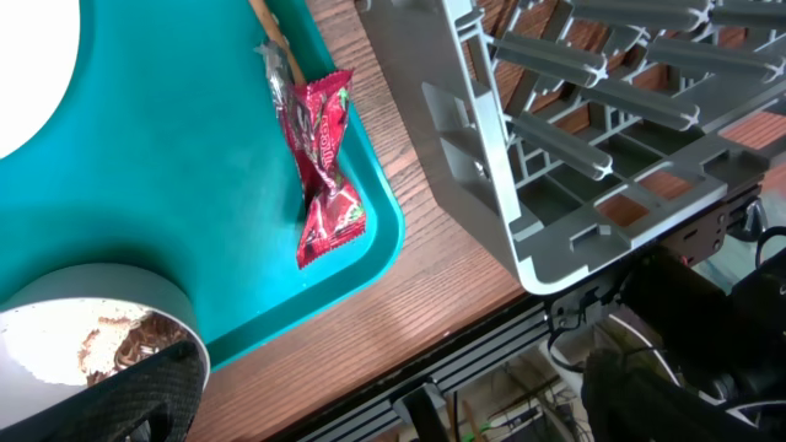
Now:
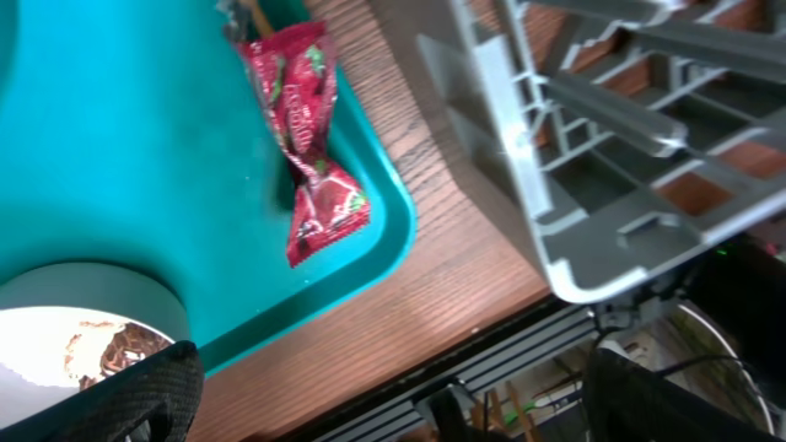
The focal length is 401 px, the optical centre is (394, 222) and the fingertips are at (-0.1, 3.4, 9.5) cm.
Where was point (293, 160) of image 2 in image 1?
[321, 175]
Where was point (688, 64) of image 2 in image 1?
[616, 111]
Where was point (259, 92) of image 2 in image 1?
[301, 121]
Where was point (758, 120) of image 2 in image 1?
[668, 156]
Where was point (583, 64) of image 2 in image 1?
[539, 107]
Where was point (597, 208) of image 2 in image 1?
[551, 221]
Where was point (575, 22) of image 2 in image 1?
[534, 76]
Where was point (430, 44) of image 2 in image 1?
[431, 90]
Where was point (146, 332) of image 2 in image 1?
[163, 327]
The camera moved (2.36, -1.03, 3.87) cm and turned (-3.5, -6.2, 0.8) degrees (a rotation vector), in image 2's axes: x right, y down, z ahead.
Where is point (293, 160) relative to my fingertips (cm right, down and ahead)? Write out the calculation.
Same point in image 1: (321, 175)
Lens distortion: small
With the camera's turn undone = (321, 175) rotated by (3.5, 6.2, -0.8) degrees = (364, 151)
Disparity in x = 364 − 293 = 71 px
Pixels from centre = 364 − 394 = -30 px
Depth = (focal length × move right − pixels from centre × move ahead) ÷ disparity = (401 × 2.36 − (-30) × 3.87) ÷ 71 = (946.36 − (-116.1)) ÷ 71 = 1062.46 ÷ 71 = 15.0 cm
Right of the camera = (x − centre x) × depth ÷ focal length = (293 − 394) × 15.0 ÷ 401 = -3.8 cm
Down from the camera = (y − centre y) × depth ÷ focal length = (160 − 222) × 15.0 ÷ 401 = -2.3 cm
Offset = (right, down, depth) − fingertips = (-3.8, -2.3, 15.0) − (-0.1, 3.4, 9.5) = (-3.7, -5.7, 5.5) cm
Between the fingers? no
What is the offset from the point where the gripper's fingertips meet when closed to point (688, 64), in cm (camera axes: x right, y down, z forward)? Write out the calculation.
Same point in image 1: (616, 111)
Lens distortion: small
With the camera's turn undone = (616, 111) rotated by (3.5, 6.2, -0.8) degrees = (680, 71)
Disparity in x = 680 − 688 = -8 px, too small to triangulate
Depth by eye ≈ 21.9 cm
Right of the camera ≈ 16.3 cm
Down from the camera ≈ -8.8 cm
Offset = (right, down, depth) − fingertips = (16.3, -8.8, 21.9) − (-0.1, 3.4, 9.5) = (16.4, -12.2, 12.4) cm
Between the fingers? no
